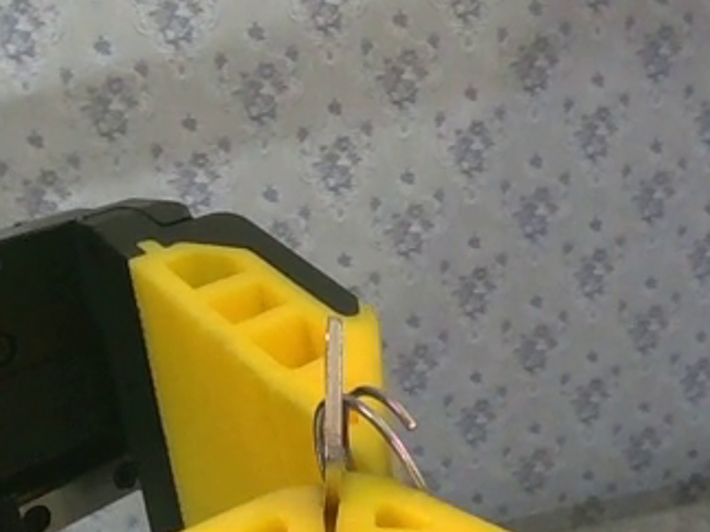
Which one's nearer, the spot at (80, 18) or the spot at (93, 425)?

The spot at (93, 425)

Which of the two, the spot at (170, 289) or the spot at (662, 229), is further from the camera?

The spot at (662, 229)

From this vantage point, how far off is the spot at (159, 209)?

About 15.8 centimeters

the spot at (89, 381) vs the spot at (462, 93), which is further away

The spot at (462, 93)

Any idea how far the spot at (462, 93) is from the spot at (80, 18)?

About 30.9 centimeters

